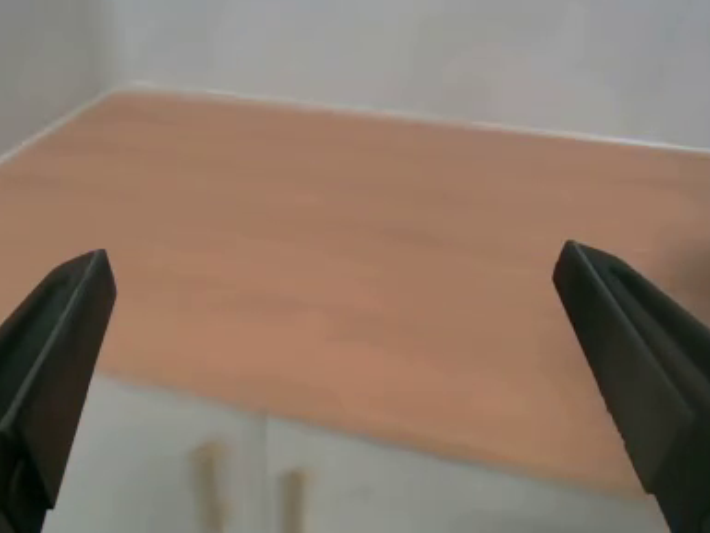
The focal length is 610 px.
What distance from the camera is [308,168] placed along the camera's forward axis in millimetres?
761

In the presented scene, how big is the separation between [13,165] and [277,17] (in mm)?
422

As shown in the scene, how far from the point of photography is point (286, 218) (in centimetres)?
65.4

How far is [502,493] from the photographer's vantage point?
1.449ft

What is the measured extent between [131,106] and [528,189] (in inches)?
23.56

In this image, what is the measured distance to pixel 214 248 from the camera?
0.60 m

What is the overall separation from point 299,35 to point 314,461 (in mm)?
647

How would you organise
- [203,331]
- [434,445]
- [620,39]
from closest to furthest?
[434,445] < [203,331] < [620,39]

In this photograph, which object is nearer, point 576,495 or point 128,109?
point 576,495

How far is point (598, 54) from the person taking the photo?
832 mm

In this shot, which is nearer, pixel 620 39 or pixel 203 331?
pixel 203 331

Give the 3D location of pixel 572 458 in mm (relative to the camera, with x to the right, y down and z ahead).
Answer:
(147, 131, 415)

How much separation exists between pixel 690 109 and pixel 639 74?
0.09 metres

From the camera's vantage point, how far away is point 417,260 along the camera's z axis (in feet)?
1.98

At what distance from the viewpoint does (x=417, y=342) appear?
0.50 meters

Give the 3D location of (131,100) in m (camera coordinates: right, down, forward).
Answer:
(-0.354, -0.263, 0.924)

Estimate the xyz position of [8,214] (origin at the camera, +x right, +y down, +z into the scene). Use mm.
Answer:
(-384, -58, 626)

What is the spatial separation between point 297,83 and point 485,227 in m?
0.42

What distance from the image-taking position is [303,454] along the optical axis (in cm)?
45.7

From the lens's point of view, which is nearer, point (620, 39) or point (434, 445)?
point (434, 445)

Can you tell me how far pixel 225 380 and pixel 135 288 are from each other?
0.491 feet

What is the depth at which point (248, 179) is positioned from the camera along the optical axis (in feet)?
2.39

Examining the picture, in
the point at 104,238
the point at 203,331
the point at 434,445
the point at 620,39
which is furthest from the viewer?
the point at 620,39
